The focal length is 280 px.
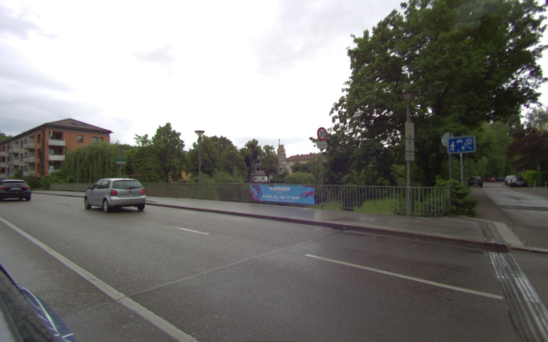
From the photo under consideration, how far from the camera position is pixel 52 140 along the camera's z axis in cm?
5304

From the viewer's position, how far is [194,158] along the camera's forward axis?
6732cm

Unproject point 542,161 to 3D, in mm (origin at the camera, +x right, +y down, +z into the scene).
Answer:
(38053, -1157, 39758)

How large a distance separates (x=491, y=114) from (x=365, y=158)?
27.8 ft

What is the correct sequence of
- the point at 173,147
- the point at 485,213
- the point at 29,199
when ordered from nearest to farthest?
the point at 485,213 < the point at 29,199 < the point at 173,147

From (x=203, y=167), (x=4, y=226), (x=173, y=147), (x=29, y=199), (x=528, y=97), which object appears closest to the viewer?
(x=4, y=226)

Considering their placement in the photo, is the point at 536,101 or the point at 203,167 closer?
the point at 536,101

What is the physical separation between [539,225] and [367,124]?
14636 millimetres

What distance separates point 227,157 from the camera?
7734 cm

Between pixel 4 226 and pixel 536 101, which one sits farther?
pixel 536 101

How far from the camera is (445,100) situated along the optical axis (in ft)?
66.7

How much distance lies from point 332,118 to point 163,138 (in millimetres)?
46781

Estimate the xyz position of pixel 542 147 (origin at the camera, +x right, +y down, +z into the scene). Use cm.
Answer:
(3919, -310, 4087)

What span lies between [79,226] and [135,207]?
9.11 feet

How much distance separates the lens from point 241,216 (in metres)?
11.0

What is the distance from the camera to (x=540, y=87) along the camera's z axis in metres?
18.4

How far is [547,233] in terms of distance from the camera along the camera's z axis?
703 cm

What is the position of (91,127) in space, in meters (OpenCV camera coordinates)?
(-37.79, -8.74, 60.29)

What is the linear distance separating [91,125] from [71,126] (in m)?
4.76

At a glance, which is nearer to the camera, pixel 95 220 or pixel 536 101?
pixel 95 220

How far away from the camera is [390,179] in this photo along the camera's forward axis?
20.2m

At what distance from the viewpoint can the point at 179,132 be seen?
206 feet

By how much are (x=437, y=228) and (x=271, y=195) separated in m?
7.13
